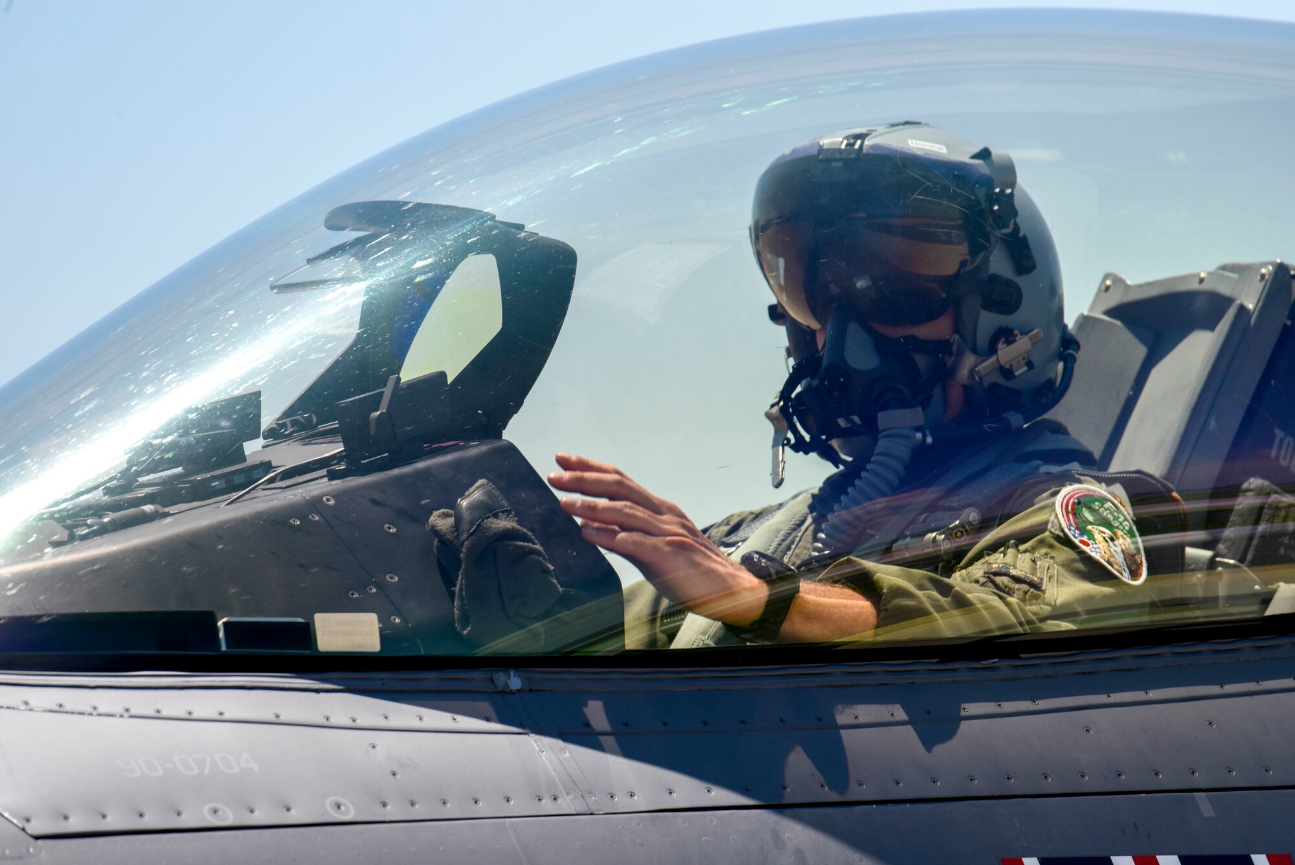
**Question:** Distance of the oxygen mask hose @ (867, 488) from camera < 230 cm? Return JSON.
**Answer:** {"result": true}

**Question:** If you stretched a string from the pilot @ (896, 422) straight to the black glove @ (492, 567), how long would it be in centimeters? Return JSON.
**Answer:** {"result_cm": 45.5}

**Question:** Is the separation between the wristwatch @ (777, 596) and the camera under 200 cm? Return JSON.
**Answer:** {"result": true}

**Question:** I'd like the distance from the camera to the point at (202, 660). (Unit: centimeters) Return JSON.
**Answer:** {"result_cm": 88.8}

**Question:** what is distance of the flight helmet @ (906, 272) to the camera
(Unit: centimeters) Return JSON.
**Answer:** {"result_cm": 121.0}

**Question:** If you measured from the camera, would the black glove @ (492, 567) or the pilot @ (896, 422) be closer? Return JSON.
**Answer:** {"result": "black glove"}

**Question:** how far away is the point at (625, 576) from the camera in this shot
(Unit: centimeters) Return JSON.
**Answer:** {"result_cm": 97.4}

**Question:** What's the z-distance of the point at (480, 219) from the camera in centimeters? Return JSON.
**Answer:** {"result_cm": 108.2}

